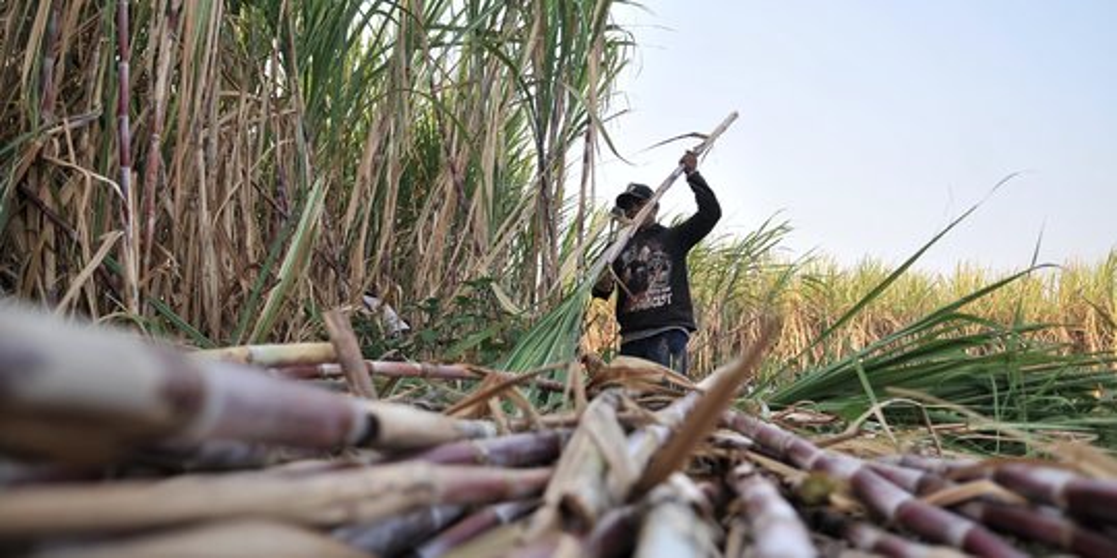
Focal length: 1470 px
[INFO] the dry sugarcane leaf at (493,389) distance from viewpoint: 10.4ft
